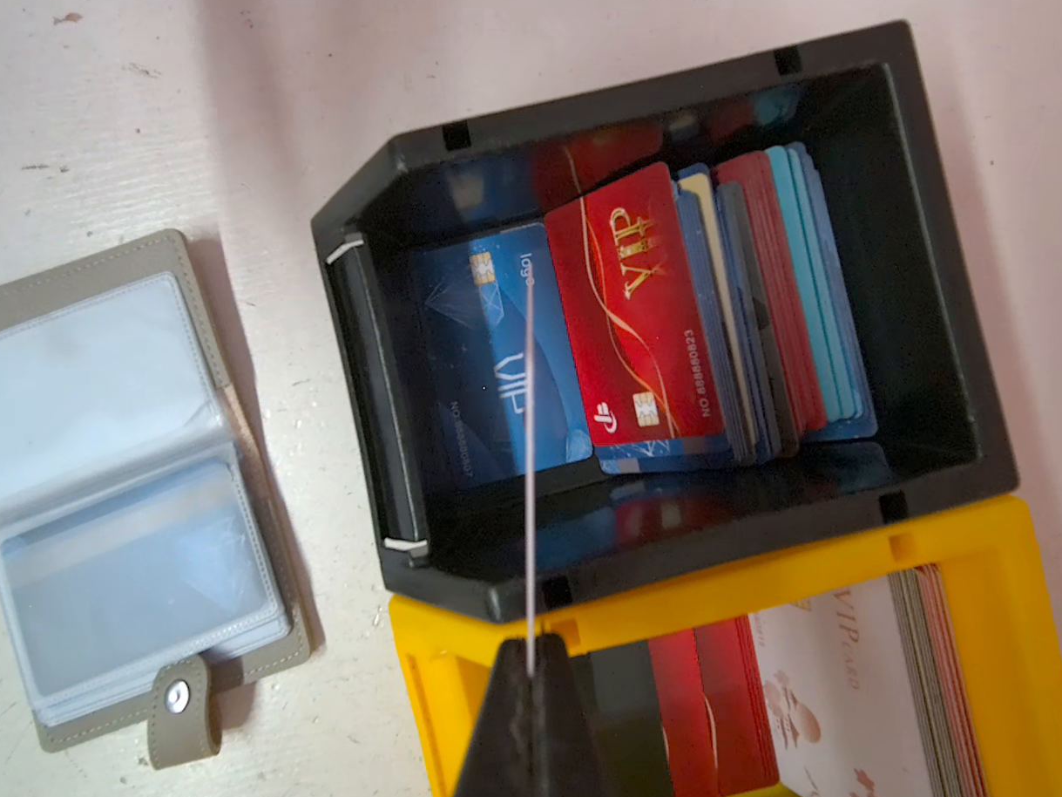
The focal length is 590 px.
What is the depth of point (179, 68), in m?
0.230
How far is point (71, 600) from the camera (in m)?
0.212
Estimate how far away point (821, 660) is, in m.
0.203
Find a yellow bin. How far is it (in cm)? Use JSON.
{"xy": [980, 541], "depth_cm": 15.5}
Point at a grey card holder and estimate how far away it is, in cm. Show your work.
Location: (104, 460)
Edge pixels: (35, 274), (207, 755)
Apparent span = √((207 - 35)² + (755 - 274)²) = 511 px
Actual span ≈ 17.5 cm
Distance = focal length · actual span / apparent span = 590 · 17.5 / 511 = 20.2 cm
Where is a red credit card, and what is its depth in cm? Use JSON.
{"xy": [614, 235], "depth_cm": 20.8}
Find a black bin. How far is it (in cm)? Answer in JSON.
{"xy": [470, 177], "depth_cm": 17.0}
